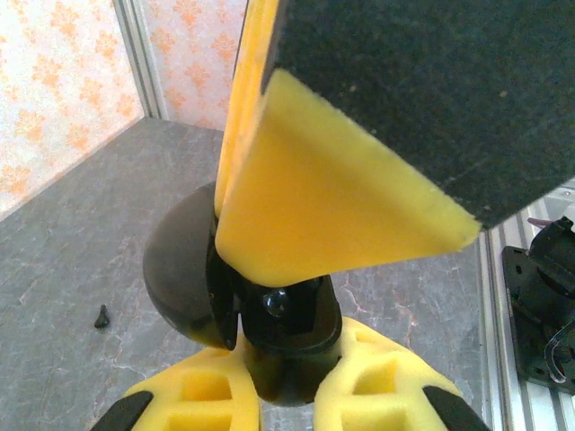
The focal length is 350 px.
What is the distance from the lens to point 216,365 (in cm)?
7.5

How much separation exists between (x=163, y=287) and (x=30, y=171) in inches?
26.26

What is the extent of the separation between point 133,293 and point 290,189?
1.520 feet

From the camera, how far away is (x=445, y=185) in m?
0.04

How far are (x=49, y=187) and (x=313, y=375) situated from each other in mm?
681

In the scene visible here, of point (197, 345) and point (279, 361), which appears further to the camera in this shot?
point (197, 345)

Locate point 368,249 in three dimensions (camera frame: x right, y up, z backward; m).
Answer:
(0.013, -0.005, -0.054)

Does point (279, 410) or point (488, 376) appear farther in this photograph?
point (488, 376)

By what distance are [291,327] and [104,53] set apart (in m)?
0.78

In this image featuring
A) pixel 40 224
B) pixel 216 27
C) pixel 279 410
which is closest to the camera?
pixel 279 410

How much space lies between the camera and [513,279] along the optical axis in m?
0.47

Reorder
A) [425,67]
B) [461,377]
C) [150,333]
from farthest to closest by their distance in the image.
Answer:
[150,333] → [461,377] → [425,67]

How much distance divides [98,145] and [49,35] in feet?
0.68

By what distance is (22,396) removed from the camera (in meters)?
0.36

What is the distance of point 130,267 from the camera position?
486 mm

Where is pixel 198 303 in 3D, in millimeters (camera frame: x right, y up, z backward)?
(-17, -17, -69)

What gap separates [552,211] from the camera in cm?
59.3

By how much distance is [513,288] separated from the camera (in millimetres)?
457

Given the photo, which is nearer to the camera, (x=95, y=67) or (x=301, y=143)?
(x=301, y=143)

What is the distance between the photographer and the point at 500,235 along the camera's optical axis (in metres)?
0.54

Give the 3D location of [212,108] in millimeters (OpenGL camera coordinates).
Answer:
(-159, 243, -792)

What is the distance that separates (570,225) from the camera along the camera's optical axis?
332 millimetres
